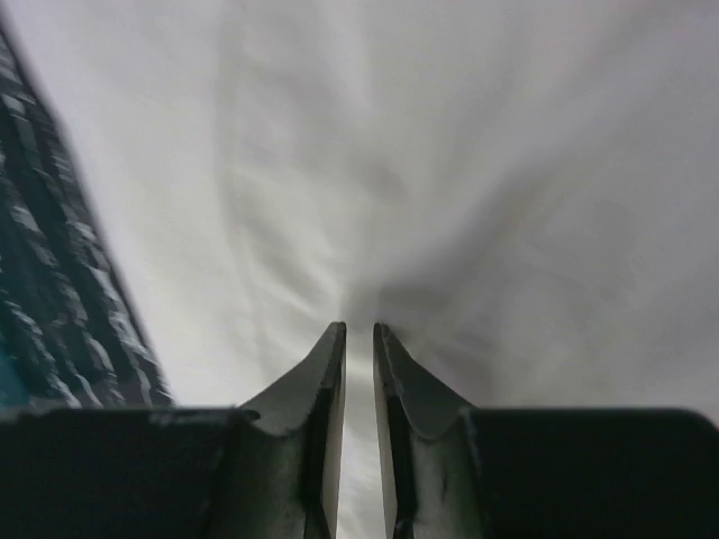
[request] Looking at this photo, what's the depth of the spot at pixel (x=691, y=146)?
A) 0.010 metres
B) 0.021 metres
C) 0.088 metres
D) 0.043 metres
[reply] C) 0.088 metres
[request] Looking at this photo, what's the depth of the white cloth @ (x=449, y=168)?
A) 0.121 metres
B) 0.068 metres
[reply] A) 0.121 metres
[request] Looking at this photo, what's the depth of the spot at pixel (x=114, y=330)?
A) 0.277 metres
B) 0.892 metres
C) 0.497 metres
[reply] A) 0.277 metres
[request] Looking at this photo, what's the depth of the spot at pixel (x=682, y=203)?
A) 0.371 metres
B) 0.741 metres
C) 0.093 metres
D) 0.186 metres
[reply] C) 0.093 metres
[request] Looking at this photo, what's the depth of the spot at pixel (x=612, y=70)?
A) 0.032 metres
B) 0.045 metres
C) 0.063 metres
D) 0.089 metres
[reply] D) 0.089 metres
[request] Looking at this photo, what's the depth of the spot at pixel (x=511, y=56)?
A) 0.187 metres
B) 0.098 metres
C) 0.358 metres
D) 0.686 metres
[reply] B) 0.098 metres
